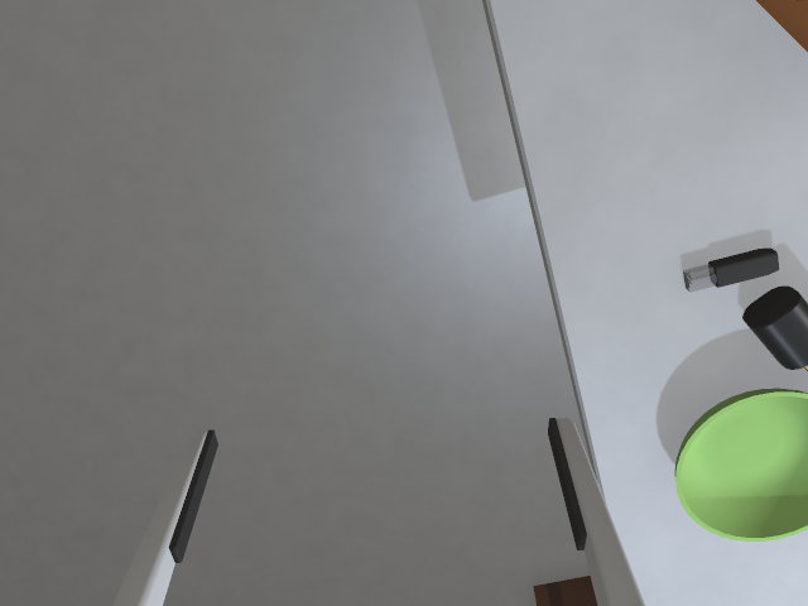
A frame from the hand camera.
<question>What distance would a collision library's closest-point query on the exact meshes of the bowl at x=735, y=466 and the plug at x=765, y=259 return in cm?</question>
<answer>About 7 cm</answer>
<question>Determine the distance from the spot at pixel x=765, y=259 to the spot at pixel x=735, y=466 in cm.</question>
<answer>About 14 cm</answer>
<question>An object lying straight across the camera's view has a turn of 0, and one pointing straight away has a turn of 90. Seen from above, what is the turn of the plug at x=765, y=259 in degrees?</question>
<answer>About 17°</answer>
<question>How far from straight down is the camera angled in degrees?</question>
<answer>About 22°</answer>
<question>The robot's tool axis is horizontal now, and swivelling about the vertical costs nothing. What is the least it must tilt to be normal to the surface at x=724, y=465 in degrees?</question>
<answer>About 90°</answer>
